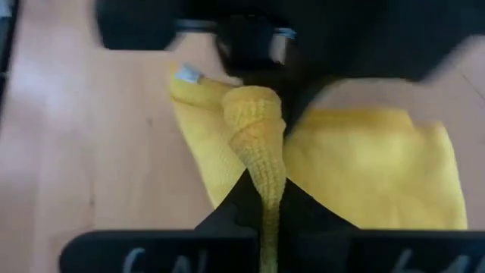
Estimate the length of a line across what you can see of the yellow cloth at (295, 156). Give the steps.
Actual span ≈ 17.5 cm
Opposite edges: (203, 178), (440, 123)
Span in the image = sqrt((440 - 203)^2 + (178 - 123)^2) = 243 px
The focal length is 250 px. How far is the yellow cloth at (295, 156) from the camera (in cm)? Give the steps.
Depth = focal length * actual span / span in the image = 250 * 17.5 / 243 = 18.0 cm
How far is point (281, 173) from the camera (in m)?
0.093
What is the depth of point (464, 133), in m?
0.174
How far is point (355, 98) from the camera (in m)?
0.195
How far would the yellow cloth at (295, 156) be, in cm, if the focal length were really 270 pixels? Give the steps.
Depth = focal length * actual span / span in the image = 270 * 17.5 / 243 = 19.4 cm
